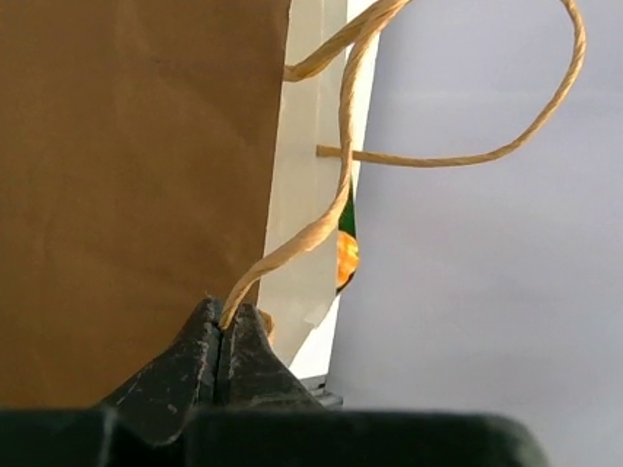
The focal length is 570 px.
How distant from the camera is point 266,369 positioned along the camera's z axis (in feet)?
0.32

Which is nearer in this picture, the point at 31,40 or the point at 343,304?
the point at 31,40

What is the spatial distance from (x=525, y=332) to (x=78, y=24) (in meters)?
0.79

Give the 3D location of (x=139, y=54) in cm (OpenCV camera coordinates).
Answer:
(-4.9, -5.1, 15.9)

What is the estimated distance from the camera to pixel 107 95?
163 mm

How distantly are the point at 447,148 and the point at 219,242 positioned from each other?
799 mm

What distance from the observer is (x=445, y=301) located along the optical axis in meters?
0.88

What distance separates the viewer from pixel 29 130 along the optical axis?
0.562 ft

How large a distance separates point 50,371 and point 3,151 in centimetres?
7.3

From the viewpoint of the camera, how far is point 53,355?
0.18m

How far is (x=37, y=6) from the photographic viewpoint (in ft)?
0.54

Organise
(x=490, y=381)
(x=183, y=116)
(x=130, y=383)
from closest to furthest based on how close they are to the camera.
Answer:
(x=130, y=383)
(x=183, y=116)
(x=490, y=381)

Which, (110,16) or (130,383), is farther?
(110,16)

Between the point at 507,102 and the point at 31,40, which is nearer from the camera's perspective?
the point at 31,40

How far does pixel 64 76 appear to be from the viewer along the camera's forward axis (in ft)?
0.54

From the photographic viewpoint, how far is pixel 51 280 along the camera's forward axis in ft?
0.58

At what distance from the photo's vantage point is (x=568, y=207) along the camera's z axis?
2.714 feet

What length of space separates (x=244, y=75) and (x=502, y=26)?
850 mm

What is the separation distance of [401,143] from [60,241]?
813 millimetres

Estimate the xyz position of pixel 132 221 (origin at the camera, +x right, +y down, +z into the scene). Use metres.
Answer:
(-0.054, -0.004, 0.167)

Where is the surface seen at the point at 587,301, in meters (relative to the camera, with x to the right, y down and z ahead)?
(0.367, 0.092, 0.803)

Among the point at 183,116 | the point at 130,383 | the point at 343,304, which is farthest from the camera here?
the point at 343,304

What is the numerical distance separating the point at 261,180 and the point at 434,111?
32.25 inches
